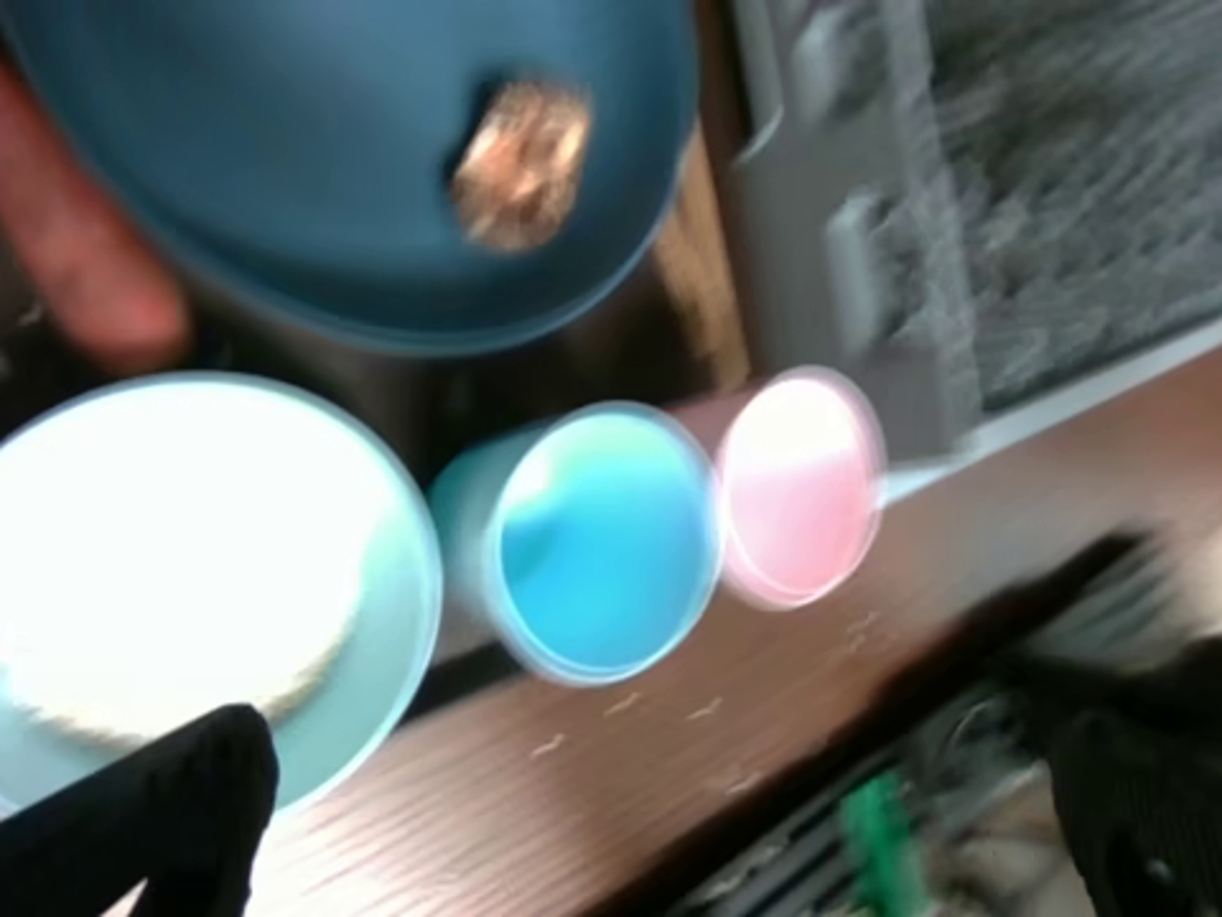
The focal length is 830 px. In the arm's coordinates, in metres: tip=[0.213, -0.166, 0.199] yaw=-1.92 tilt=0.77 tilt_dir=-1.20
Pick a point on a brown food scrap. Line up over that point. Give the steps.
Brown food scrap: at (515, 189)
Going straight down, the gripper lands at: (299, 581)
Error right in the picture ≈ 0.067 m
Error up in the picture ≈ 0.131 m
Picture right, in the arm's axes = (cos(yaw), sin(yaw)) = (cos(-1.92), sin(-1.92)) = (-0.342, -0.940)
Picture up, in the arm's axes = (-sin(yaw), cos(yaw)) = (0.940, -0.342)
Move = error right × picture right + error up × picture up = 0.067 × (-0.342, -0.940) + 0.131 × (0.940, -0.342) = (0.100, -0.108) m
Goal = tip + move = (0.213, -0.166) + (0.100, -0.108) = (0.313, -0.274) m
Distance to move = √(0.100² + (-0.108)²) = 0.147 m
Lined up already (within 0.02 m)? 0.147 ≥ 0.02, so no
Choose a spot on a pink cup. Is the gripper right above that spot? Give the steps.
Pink cup: at (793, 436)
Going straight down, the gripper lands at: (299, 581)
Error right in the picture ≈ 0.141 m
Error up in the picture ≈ 0.046 m
Picture right, in the arm's axes = (cos(yaw), sin(yaw)) = (cos(-1.92), sin(-1.92)) = (-0.342, -0.940)
Picture up, in the arm's axes = (-sin(yaw), cos(yaw)) = (0.940, -0.342)
Move = error right × picture right + error up × picture up = 0.141 × (-0.342, -0.940) + 0.046 × (0.940, -0.342) = (-0.005, -0.148) m
Goal = tip + move = (0.213, -0.166) + (-0.005, -0.148) = (0.208, -0.314) m
Distance to move = √((-0.005)² + (-0.148)²) = 0.148 m
Lined up (within 0.02 m)? 0.148 ≥ 0.02, so no
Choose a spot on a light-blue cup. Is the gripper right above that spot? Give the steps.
Light-blue cup: at (576, 500)
Going straight down, the gripper lands at: (299, 581)
Error right in the picture ≈ 0.094 m
Error up in the picture ≈ 0.023 m
Picture right, in the arm's axes = (cos(yaw), sin(yaw)) = (cos(-1.92), sin(-1.92)) = (-0.342, -0.940)
Picture up, in the arm's axes = (-sin(yaw), cos(yaw)) = (0.940, -0.342)
Move = error right × picture right + error up × picture up = 0.094 × (-0.342, -0.940) + 0.023 × (0.940, -0.342) = (-0.011, -0.096) m
Goal = tip + move = (0.213, -0.166) + (-0.011, -0.096) = (0.202, -0.262) m
Distance to move = √((-0.011)² + (-0.096)²) = 0.097 m
Lined up (within 0.02 m)? 0.097 ≥ 0.02, so no
